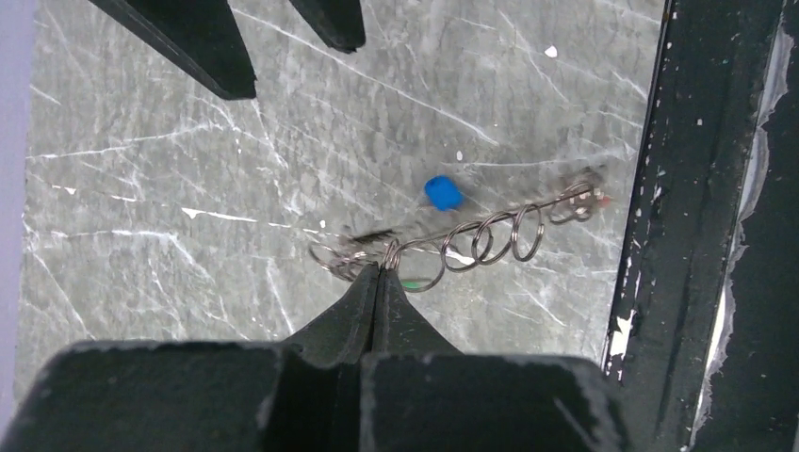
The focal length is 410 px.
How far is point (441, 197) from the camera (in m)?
0.343
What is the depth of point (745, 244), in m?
0.276
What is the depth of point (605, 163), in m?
0.308
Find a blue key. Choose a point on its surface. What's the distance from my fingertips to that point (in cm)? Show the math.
Where the fingertips would meet: at (381, 276), depth ≈ 14.9 cm
Blue key: at (442, 191), depth ≈ 34.2 cm
Forward = object depth - fingertip depth = 34.2 - 14.9 = 19.3 cm
Right of the fingertips ≈ 4.3 cm
Down from the fingertips ≈ -4.8 cm
Distance = √(forward² + right² + down²) = √(19.3² + 4.3² + (-4.8)²) = 20.3 cm
